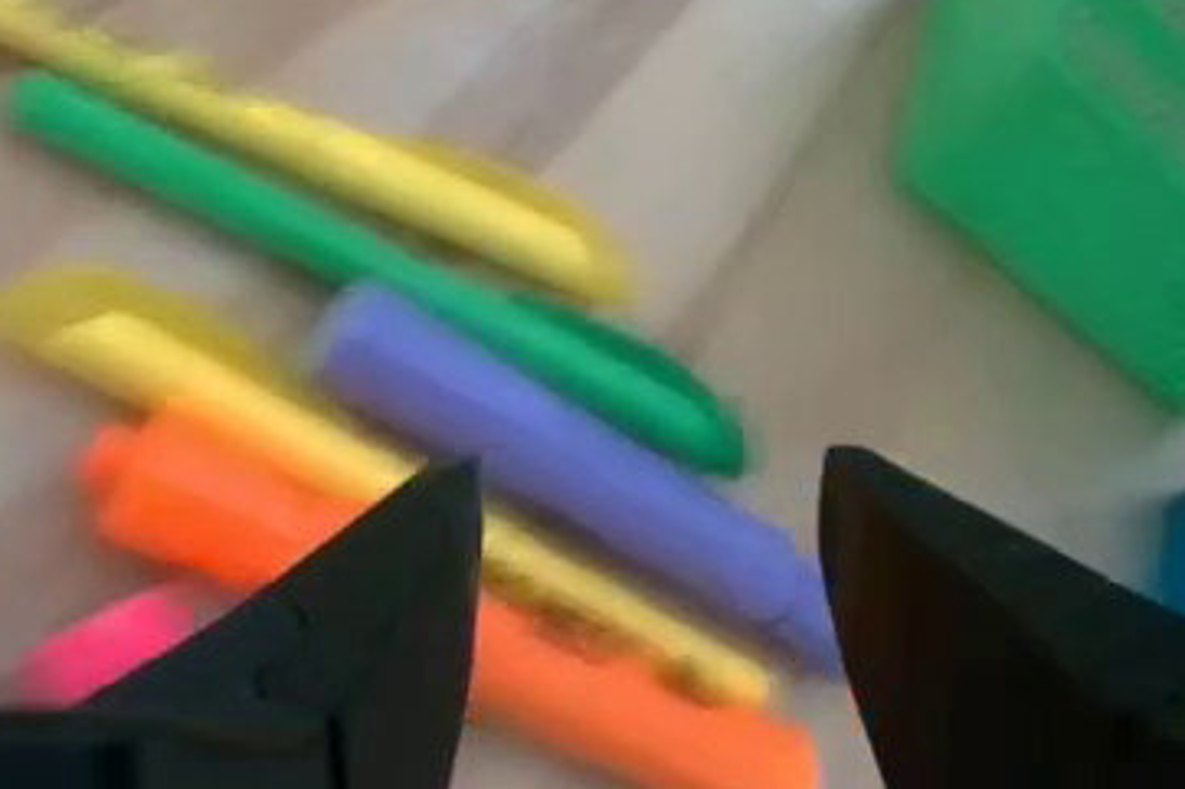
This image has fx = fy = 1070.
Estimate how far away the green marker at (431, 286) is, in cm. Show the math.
Real size: about 13.5 cm
Opposite edges: (20, 81), (744, 443)
Apparent size = sqrt((744 - 20)^2 + (443 - 81)^2) = 809 px
Depth = focal length * real size / apparent size = 1070 * 13.5 / 809 = 17.9 cm
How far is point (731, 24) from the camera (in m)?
0.256
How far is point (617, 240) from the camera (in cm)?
21.1
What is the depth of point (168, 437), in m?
0.141
